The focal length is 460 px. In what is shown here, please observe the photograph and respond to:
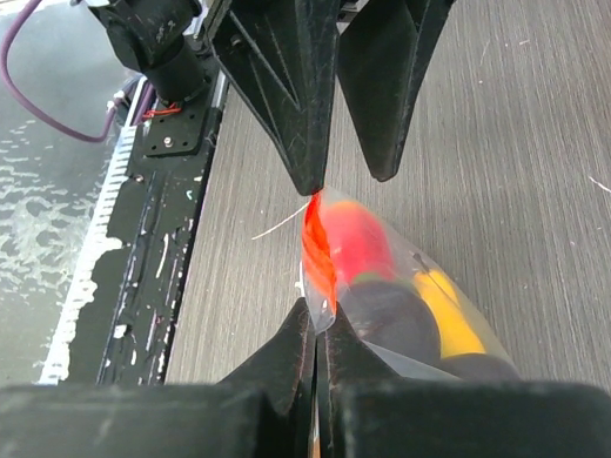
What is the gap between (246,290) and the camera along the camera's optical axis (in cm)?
42.5

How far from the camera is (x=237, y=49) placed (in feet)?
0.68

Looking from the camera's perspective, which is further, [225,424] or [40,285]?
[40,285]

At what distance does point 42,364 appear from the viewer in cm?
44.5

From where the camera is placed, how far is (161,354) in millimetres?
416

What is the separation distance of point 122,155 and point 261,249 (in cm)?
23.6

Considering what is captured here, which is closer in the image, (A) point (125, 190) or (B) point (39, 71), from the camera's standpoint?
(A) point (125, 190)

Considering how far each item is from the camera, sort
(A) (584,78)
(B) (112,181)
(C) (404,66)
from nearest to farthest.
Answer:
(C) (404,66)
(A) (584,78)
(B) (112,181)

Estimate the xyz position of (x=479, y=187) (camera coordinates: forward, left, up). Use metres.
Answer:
(0.410, -0.157, 0.037)

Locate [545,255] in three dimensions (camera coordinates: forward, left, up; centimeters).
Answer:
(36.3, -19.4, -2.1)

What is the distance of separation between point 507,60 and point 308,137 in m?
0.38

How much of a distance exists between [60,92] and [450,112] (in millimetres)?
535

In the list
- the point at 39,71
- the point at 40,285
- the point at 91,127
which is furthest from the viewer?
the point at 39,71

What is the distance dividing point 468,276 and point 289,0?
269 mm

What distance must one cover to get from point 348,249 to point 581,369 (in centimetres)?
20.3

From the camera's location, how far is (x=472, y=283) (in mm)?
369

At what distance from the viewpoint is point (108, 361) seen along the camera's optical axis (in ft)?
1.40

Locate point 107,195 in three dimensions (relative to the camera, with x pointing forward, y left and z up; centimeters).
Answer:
(53.4, 22.5, 3.7)

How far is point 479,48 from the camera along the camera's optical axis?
492mm

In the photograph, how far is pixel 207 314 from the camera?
0.42 meters

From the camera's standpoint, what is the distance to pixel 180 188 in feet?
1.68
